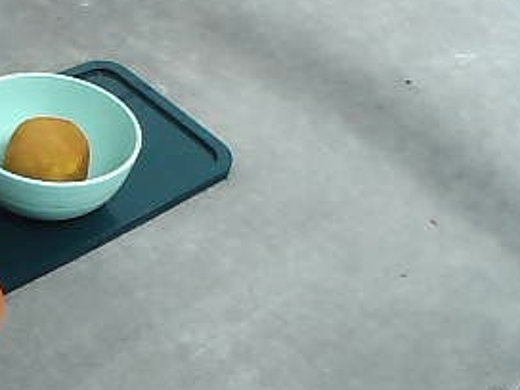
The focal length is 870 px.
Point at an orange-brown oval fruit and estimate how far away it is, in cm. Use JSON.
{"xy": [46, 150], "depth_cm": 56.3}
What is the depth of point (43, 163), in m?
0.559
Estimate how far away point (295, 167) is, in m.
0.686
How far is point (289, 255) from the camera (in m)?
0.611
